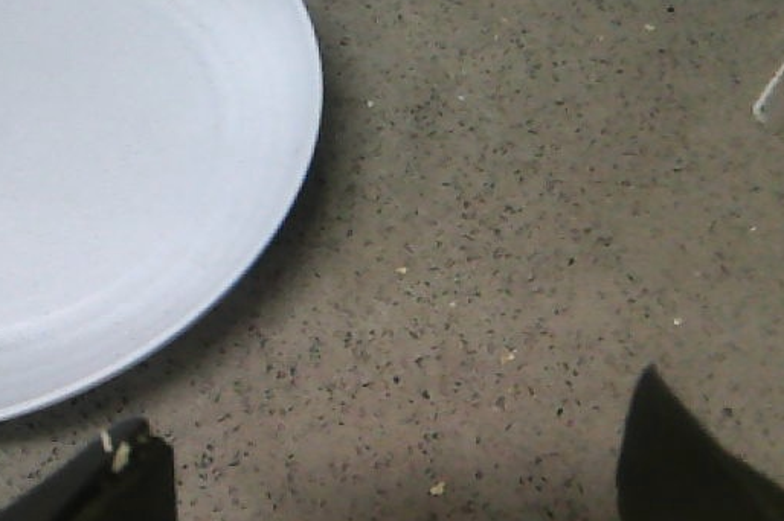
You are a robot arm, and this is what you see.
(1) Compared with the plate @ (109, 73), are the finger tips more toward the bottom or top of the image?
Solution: Bottom.
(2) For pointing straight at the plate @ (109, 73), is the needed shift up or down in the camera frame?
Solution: Up.
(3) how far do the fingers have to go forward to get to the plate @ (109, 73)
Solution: 19.2 centimetres.
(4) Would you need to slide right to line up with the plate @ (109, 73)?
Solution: No.
